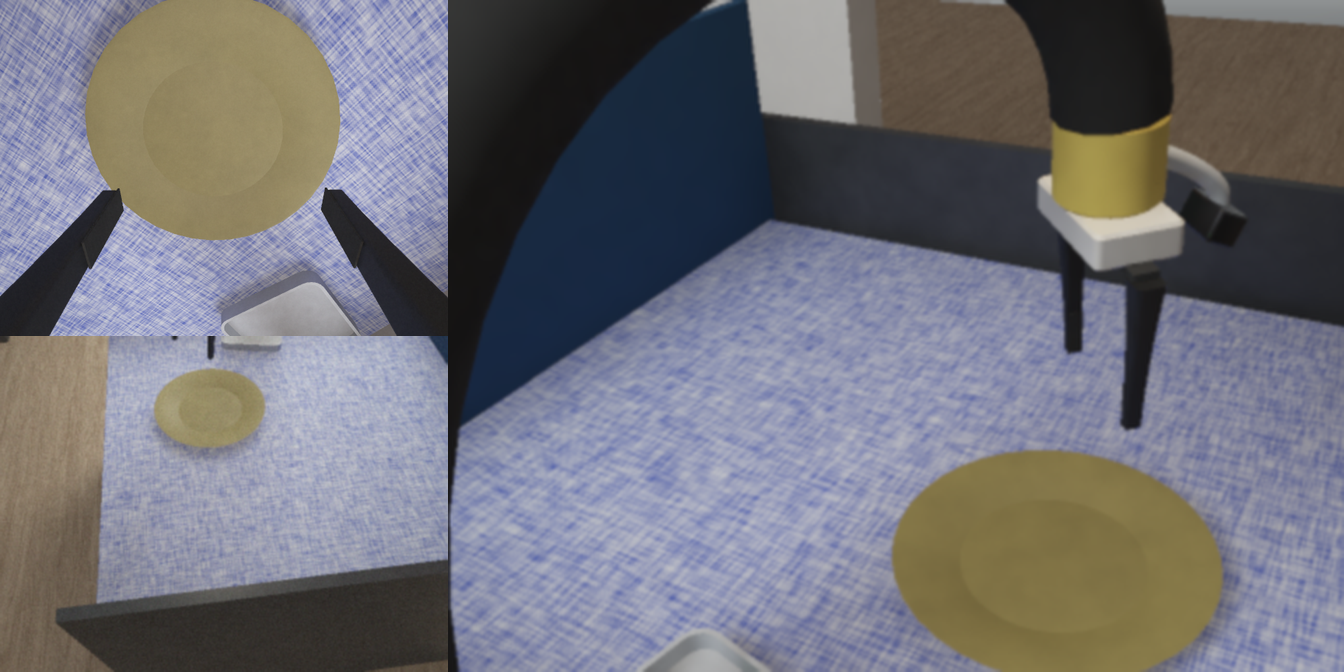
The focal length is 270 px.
1. Need depth of the tray seen at (290, 314) from the camera.
a: 21.6 cm
b: 5.8 cm
c: 11.2 cm
d: 41.4 cm
d
2. What is the depth value of the point at (348, 264)?
a: 37.7 cm
b: 64.2 cm
c: 22.1 cm
d: 109.5 cm
a
3. I need to know which of the plate seen at (212, 116) and the point at (243, 222) is farther from the camera.
a: the point at (243, 222)
b: the plate seen at (212, 116)
a
4. Let me know the depth of the point at (319, 0).
a: 24.7 cm
b: 14.6 cm
a
5. what is distance of the point at (300, 308) to the camera
a: 40.8 cm
b: 26.5 cm
a
6. Tell me the distance between the camera and the point at (262, 22).
a: 16.8 cm
b: 24.2 cm
b
7. Next, the distance between the plate seen at (212, 116) and the tray seen at (290, 314).
a: 49.8 cm
b: 32.4 cm
b
